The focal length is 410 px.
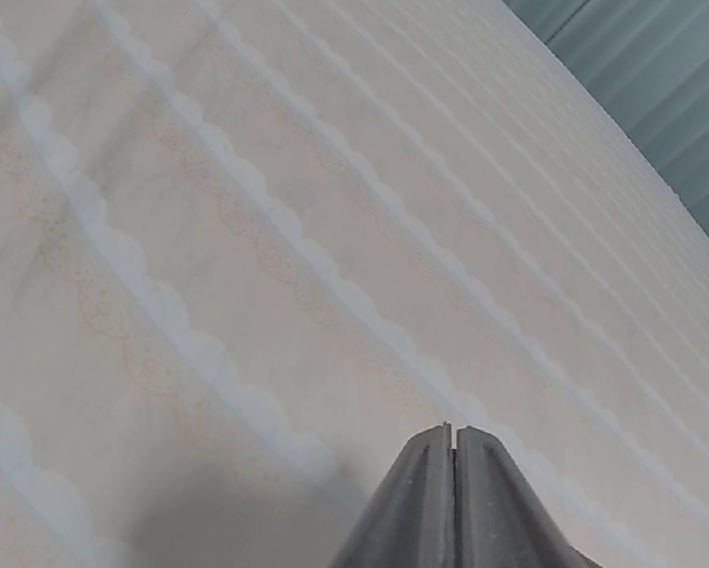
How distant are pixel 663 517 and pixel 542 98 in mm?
610

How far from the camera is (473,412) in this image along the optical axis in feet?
0.725

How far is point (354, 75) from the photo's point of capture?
322 mm

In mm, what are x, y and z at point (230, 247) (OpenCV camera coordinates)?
(-59, -16, 200)

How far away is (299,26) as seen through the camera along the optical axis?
32.1 centimetres

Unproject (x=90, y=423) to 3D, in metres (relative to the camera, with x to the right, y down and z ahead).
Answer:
(-0.095, 0.050, 0.139)

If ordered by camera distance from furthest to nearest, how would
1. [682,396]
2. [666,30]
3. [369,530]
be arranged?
[666,30], [682,396], [369,530]

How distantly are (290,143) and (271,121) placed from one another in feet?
0.067

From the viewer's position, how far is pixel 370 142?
0.954 ft

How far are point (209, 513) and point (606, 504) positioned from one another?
237 millimetres

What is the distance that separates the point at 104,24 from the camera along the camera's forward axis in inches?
8.57

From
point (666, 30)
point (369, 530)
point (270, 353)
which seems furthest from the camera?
point (666, 30)

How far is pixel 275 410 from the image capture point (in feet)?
0.575

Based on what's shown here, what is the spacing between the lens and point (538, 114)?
534 millimetres

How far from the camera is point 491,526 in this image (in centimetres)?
6.5

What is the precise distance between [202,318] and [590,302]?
1.045ft

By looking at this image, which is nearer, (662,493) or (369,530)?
(369,530)

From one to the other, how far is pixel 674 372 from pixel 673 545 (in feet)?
0.655

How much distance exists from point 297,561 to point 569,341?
24.5 cm

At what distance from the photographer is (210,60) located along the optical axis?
0.821 feet

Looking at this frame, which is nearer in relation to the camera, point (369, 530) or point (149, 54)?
point (369, 530)

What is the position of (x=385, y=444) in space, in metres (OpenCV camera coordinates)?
(0.012, 0.074, 0.190)

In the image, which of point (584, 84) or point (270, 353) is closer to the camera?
point (270, 353)
